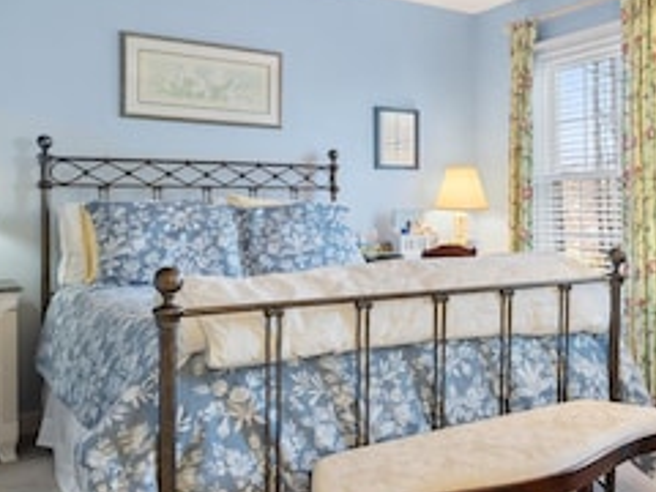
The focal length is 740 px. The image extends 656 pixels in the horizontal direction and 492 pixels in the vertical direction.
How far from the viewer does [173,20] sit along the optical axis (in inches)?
173

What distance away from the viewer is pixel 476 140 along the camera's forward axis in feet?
17.6

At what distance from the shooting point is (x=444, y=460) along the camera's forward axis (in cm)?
183

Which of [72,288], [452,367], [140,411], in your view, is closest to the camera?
[140,411]

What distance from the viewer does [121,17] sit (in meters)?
4.26

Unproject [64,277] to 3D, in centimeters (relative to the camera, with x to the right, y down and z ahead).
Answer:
(-120, 15, 376)

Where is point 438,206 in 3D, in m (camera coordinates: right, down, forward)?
(0.77, -0.27, 4.95)

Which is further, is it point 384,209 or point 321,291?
point 384,209

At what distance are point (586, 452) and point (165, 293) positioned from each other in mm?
1144

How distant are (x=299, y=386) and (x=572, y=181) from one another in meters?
3.10

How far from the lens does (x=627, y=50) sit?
158 inches

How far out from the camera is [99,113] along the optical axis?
423 cm

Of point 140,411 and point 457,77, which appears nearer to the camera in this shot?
point 140,411

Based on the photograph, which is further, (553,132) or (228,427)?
(553,132)

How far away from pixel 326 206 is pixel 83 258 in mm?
1220

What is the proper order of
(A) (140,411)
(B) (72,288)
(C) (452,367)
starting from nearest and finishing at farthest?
(A) (140,411) < (C) (452,367) < (B) (72,288)

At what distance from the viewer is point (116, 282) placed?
137 inches

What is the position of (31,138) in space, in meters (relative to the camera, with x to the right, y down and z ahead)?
(-1.46, -0.55, 4.09)

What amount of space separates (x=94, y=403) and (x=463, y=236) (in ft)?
9.68

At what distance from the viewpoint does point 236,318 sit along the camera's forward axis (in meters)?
2.01

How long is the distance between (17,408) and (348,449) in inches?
91.6

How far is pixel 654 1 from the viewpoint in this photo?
3830 mm

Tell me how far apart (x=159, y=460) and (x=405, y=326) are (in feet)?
2.52
